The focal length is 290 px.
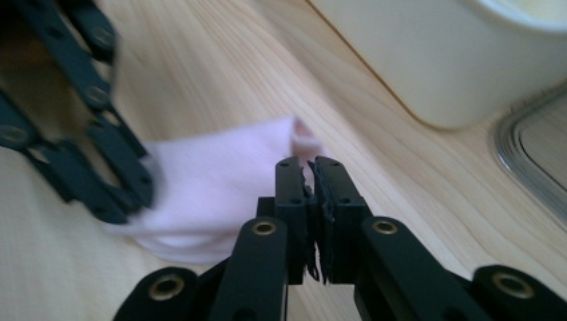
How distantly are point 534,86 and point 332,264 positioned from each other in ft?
0.577

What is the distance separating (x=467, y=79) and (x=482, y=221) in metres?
0.074

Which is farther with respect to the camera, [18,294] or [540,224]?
[540,224]

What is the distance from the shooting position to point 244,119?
0.574 ft

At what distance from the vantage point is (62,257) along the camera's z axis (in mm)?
131

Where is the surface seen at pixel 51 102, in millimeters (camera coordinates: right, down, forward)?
(-139, -35, 173)

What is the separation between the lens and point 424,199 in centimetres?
15.6

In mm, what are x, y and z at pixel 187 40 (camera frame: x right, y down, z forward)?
(-68, -85, 207)

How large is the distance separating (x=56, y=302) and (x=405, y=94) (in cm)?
20.6

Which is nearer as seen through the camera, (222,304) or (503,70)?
(222,304)

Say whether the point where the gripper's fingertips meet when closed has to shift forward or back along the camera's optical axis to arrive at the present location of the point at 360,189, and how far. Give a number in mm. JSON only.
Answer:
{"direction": "forward", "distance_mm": 44}

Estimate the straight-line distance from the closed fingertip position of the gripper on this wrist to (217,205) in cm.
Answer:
3.9

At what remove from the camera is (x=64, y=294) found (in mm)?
123

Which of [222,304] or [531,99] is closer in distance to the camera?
[222,304]

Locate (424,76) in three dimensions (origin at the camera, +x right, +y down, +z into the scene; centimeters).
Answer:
(7.8, -4.6, 15.9)

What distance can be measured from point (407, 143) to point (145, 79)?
169 mm

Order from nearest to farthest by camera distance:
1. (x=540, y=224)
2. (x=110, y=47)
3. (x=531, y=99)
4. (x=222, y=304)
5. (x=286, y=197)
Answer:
(x=222, y=304)
(x=286, y=197)
(x=110, y=47)
(x=540, y=224)
(x=531, y=99)

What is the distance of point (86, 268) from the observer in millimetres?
129

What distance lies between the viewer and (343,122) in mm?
179

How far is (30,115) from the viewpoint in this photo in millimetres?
167

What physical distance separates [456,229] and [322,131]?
8.8 centimetres

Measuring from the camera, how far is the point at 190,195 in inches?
4.80

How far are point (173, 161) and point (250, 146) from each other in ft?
0.118

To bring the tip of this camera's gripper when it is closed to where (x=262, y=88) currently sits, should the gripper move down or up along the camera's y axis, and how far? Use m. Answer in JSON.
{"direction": "up", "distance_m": 0.053}

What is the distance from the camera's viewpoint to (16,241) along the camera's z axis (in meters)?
0.133

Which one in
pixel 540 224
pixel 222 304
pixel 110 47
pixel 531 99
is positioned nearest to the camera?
pixel 222 304

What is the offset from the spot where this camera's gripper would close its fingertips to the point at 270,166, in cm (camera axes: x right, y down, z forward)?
(-1.4, -0.4, 0.8)
